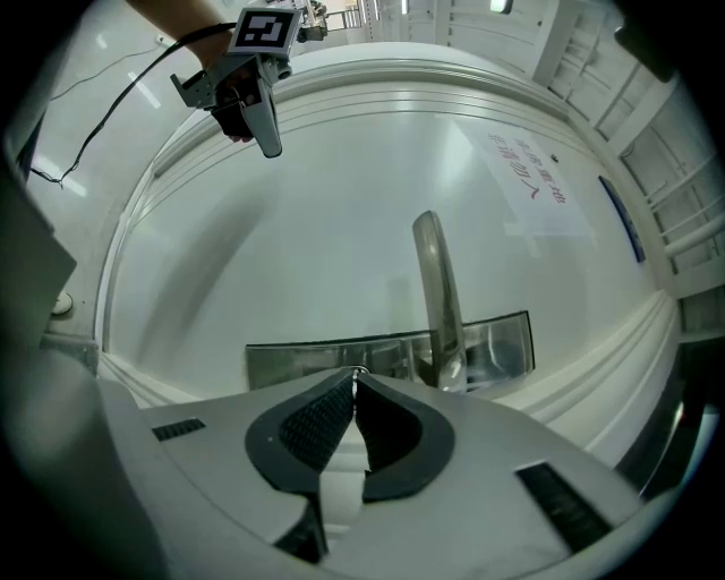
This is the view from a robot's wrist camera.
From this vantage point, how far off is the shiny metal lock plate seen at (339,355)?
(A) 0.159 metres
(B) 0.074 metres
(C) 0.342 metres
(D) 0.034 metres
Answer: (A)
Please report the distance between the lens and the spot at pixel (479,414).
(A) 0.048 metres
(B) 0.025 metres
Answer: (A)
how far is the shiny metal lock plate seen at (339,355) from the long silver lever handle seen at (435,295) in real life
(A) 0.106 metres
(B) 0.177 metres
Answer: (A)
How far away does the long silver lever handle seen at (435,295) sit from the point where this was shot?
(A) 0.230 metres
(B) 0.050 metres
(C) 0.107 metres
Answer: (C)
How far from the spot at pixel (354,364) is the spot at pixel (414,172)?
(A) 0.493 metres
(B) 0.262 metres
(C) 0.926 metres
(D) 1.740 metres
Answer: (B)
